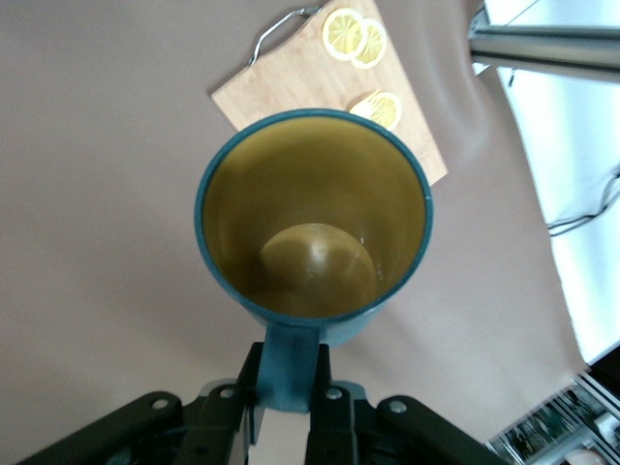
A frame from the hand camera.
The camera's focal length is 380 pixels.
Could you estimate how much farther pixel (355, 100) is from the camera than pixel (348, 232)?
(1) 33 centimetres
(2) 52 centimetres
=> 1
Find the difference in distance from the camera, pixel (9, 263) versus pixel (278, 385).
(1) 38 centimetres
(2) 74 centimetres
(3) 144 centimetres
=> 1
